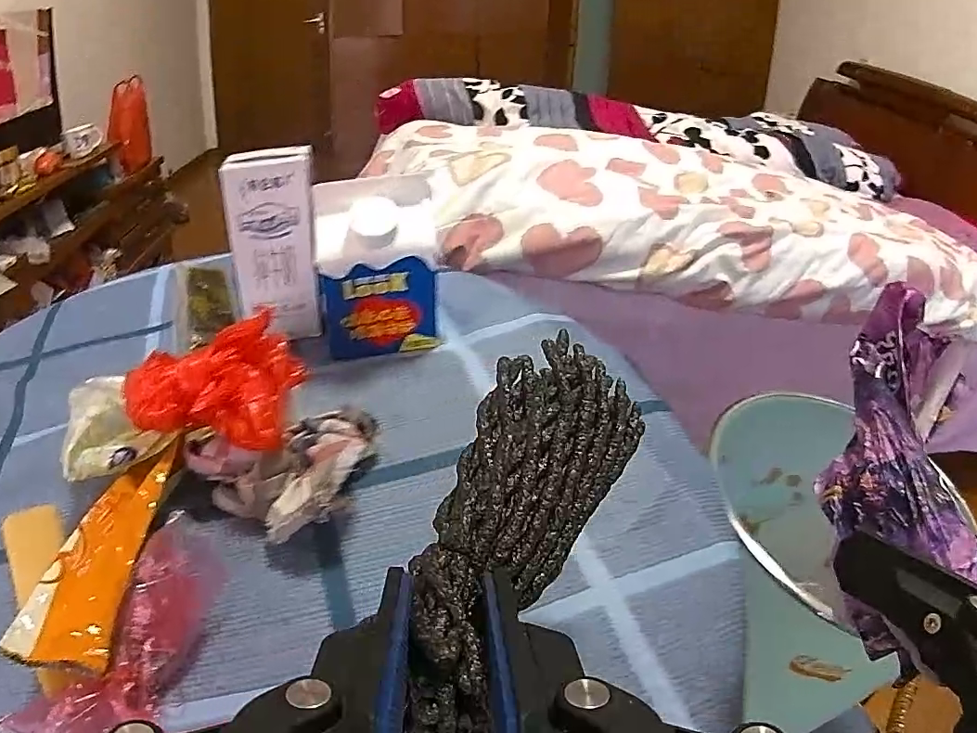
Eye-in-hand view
- Does the orange wrapper at (x=91, y=559) appear somewhere other than left of the photo's centre?
- no
- From the middle of the image, which direction, left or right, should a sideways sweep go so that it meets the pink wrapper at (x=137, y=624) on its way to the border?
- left
- If the image were rotated by four quarter turns, would the orange wrapper at (x=91, y=559) sit on the left or right?
- left
